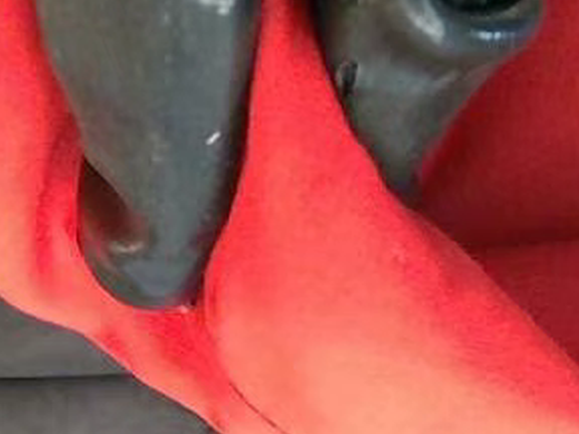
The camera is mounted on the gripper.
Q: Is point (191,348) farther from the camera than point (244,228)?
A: yes
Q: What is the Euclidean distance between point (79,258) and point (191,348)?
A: It comes to 1.8cm.
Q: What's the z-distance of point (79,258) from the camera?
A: It's roughly 9.4cm from the lens.
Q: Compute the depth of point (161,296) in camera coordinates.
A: Its depth is about 8.1cm.
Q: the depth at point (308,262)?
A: Depth: 6.5cm.
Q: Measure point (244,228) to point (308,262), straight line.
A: I'd say 0.7cm.
